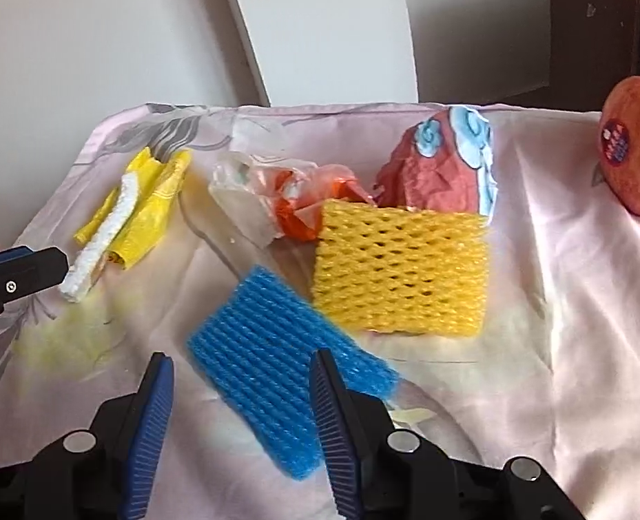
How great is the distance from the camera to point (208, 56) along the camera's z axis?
0.655m

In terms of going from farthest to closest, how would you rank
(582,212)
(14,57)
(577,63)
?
1. (577,63)
2. (14,57)
3. (582,212)

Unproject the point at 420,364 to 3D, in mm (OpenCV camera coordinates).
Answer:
(45, 45, 180)

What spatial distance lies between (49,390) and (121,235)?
103 mm

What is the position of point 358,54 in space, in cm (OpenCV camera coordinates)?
(7.4, -33.2, 63.6)

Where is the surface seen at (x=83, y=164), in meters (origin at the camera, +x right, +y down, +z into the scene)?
(-0.223, -0.092, 0.353)

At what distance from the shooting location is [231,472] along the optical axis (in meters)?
0.153

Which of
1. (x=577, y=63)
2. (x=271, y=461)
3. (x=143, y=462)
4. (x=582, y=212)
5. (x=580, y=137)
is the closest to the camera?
(x=143, y=462)

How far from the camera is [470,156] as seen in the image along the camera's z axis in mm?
209

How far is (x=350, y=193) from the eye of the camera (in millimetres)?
216

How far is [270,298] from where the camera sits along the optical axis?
19.2 centimetres

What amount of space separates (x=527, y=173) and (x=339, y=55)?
1.576 feet

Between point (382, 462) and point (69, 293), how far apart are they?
203mm

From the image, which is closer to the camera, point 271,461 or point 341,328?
point 271,461

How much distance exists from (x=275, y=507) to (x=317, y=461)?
0.024 metres

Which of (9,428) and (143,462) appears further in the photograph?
(9,428)

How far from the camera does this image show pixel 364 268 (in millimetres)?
186

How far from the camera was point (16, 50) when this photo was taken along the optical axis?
501 mm

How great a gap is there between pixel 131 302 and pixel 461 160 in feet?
0.654

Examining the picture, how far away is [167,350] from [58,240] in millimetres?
155

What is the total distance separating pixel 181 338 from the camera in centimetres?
20.5

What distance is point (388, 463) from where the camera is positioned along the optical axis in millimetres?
78

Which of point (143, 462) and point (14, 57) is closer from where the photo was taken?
point (143, 462)
